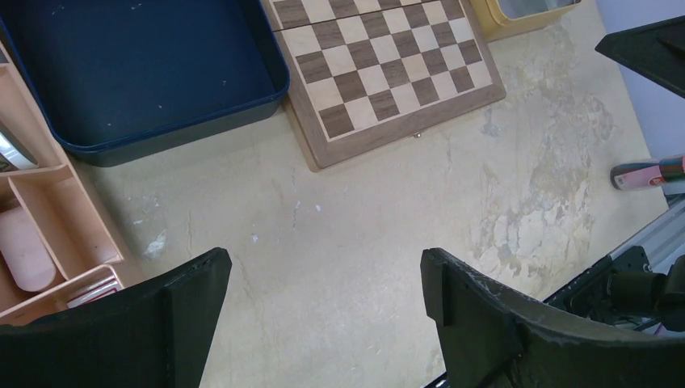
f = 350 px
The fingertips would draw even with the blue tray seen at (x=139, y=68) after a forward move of 8.5 inches.
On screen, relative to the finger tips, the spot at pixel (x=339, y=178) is higher.
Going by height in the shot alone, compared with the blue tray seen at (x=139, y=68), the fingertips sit lower.
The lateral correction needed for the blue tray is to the left.
